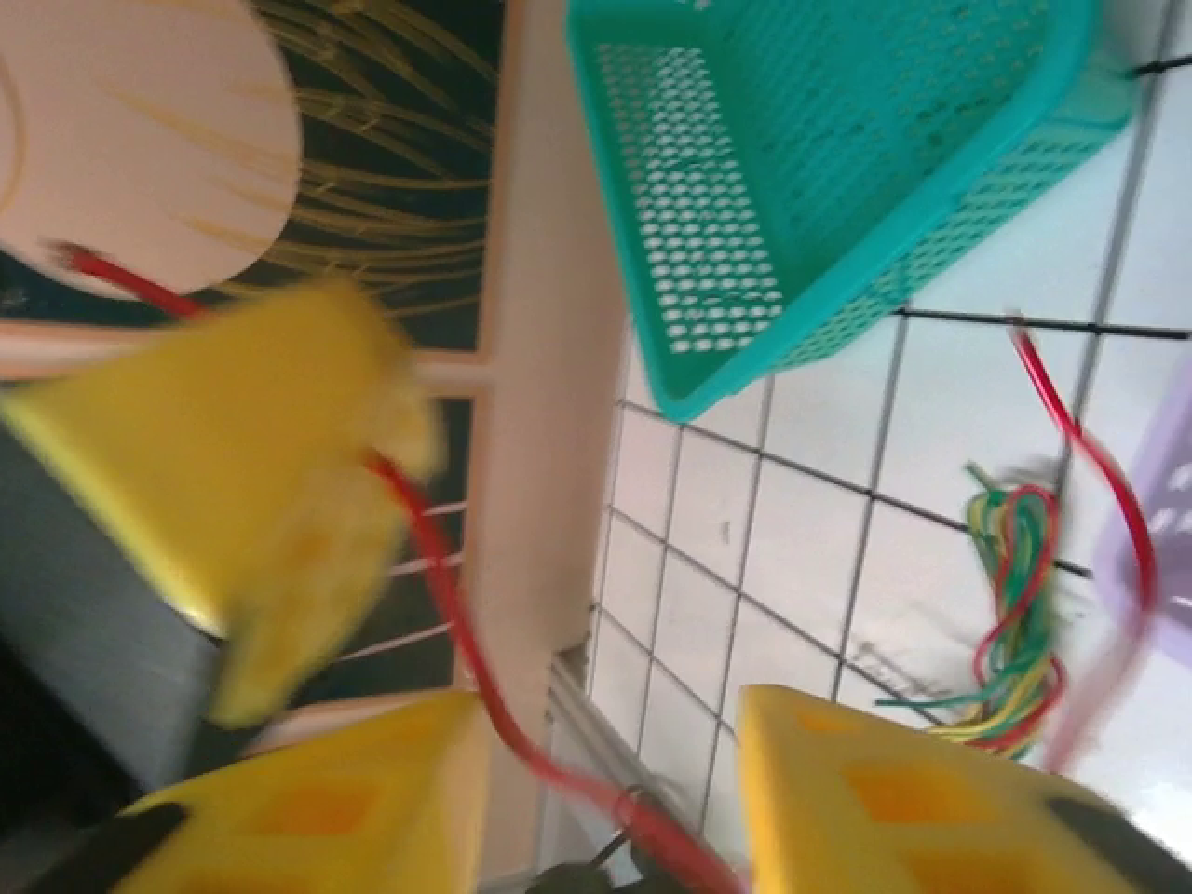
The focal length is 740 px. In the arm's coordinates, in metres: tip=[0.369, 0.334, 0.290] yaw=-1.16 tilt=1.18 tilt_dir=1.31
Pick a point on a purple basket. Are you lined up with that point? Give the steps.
Purple basket: at (1161, 475)
Where the gripper would land if it went straight down: right of the image
Error right in the image ≈ -0.027 m
Error up in the image ≈ 0.043 m
Image right, in the arm's axes = (cos(yaw), sin(yaw)) = (cos(-1.16), sin(-1.16)) = (0.399, -0.917)
Image up, in the arm's axes = (-sin(yaw), cos(yaw)) = (0.917, 0.399)
Move = error right * image right + error up * image up = -0.027 * (0.399, -0.917) + 0.043 * (0.917, 0.399) = (0.029, 0.042) m
Target = tip + move = (0.369, 0.334) + (0.029, 0.042) = (0.398, 0.376) m
Distance to move = sqrt(0.029^2 + 0.042^2) = 0.051 m
Lined up (within 0.02 m)? 0.051 >= 0.02, so no
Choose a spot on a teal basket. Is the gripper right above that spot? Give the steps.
Teal basket: at (805, 157)
Where the gripper would land if it went straight down: right of the image
Error right in the image ≈ -0.226 m
Error up in the image ≈ 0.267 m
Image right, in the arm's axes = (cos(yaw), sin(yaw)) = (cos(-1.16), sin(-1.16)) = (0.399, -0.917)
Image up, in the arm's axes = (-sin(yaw), cos(yaw)) = (0.917, 0.399)
Move = error right * image right + error up * image up = -0.226 * (0.399, -0.917) + 0.267 * (0.917, 0.399) = (0.155, 0.314) m
Target = tip + move = (0.369, 0.334) + (0.155, 0.314) = (0.524, 0.648) m
Distance to move = sqrt(0.155^2 + 0.314^2) = 0.350 m
Lined up (within 0.02 m)? 0.350 >= 0.02, so no
